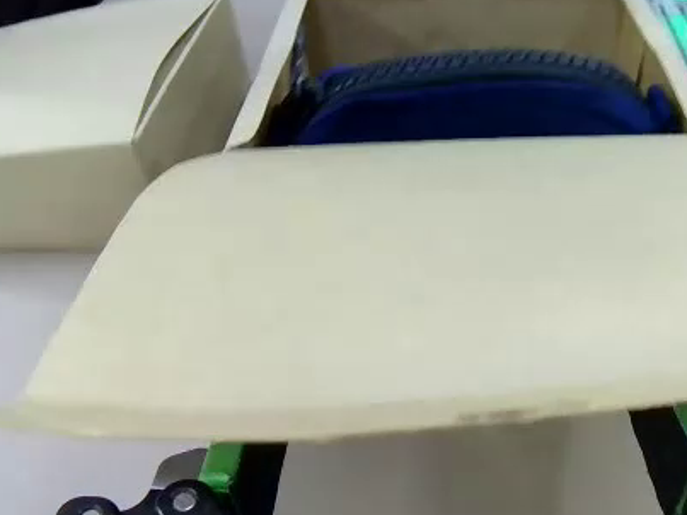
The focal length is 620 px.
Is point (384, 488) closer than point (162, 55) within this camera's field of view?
Yes

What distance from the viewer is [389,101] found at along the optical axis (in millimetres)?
307

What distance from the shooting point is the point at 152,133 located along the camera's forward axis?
33.5cm

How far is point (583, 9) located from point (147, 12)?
315 mm

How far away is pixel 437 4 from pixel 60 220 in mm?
294

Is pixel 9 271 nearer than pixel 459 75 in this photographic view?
No

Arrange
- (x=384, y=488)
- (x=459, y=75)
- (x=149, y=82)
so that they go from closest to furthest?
(x=384, y=488) < (x=459, y=75) < (x=149, y=82)

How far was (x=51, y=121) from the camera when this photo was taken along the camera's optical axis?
1.104 ft

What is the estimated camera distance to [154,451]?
29.8 cm

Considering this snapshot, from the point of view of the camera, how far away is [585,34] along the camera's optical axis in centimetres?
40.2

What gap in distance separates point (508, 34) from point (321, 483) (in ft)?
1.069

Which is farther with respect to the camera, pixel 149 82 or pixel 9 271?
pixel 9 271

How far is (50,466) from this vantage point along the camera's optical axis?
0.983ft

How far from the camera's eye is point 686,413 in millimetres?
102

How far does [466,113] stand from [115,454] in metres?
0.256

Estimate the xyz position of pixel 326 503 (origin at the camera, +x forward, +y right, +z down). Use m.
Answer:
(0.267, -0.010, 0.112)

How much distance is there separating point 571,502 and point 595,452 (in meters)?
0.027

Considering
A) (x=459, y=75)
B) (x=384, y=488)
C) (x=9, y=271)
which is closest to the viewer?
(x=384, y=488)

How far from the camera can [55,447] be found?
1.004ft

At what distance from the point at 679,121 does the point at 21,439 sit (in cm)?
39.4

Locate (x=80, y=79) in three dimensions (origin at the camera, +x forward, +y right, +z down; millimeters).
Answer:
(362, -171, -110)

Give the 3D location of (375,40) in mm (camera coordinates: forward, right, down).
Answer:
(430, 21, -158)

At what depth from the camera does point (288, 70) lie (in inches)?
13.51
